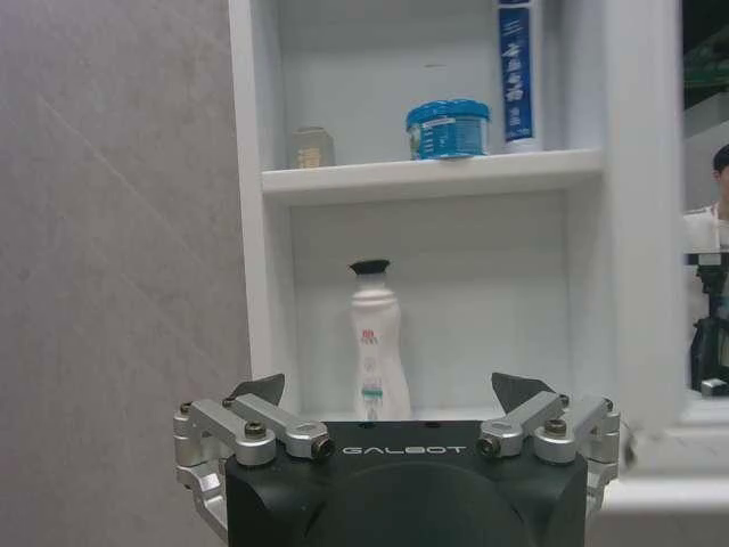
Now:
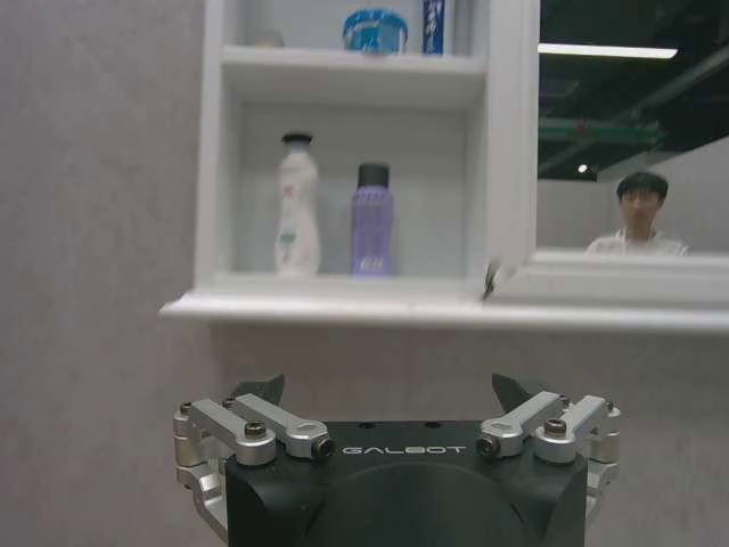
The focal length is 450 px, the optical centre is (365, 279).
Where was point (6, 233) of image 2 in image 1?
[51, 375]
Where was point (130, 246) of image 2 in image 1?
[181, 382]
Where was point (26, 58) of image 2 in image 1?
[49, 180]
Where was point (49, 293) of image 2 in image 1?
[102, 438]
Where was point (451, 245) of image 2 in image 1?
[556, 359]
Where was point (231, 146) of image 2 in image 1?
[283, 275]
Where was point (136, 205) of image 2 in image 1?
[182, 336]
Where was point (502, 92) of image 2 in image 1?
[632, 200]
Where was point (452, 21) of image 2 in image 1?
[542, 83]
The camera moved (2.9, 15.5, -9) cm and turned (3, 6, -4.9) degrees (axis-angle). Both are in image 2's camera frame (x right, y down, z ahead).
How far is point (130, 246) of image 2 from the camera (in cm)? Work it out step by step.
In image 1: (181, 382)
Lens distortion: small
With the camera's turn undone = (181, 382) rotated by (-3, -6, 4.9) degrees = (111, 394)
Disparity in y = 394 − 246 = 148 px
Pixels from centre = 394 − 279 = 115 px
Depth = (focal length × move down − pixels from centre × move ahead) ÷ disparity = (450 × 15.5 − 115 × (-9)) ÷ 148 = (6975 − (-1035)) ÷ 148 = 8010 ÷ 148 = 54.1 cm
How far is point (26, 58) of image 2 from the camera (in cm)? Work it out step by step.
In image 1: (49, 180)
Lens distortion: small
With the camera's turn undone = (49, 180) rotated by (-3, -6, 4.9) degrees = (-13, 167)
Disparity in y = 167 − 58 = 109 px
Pixels from centre = 167 − 279 = -112 px
Depth = (focal length × move down − pixels from centre × move ahead) ÷ disparity = (450 × 15.5 − (-112) × (-9)) ÷ 109 = (6975 − 1008) ÷ 109 = 5967 ÷ 109 = 54.7 cm
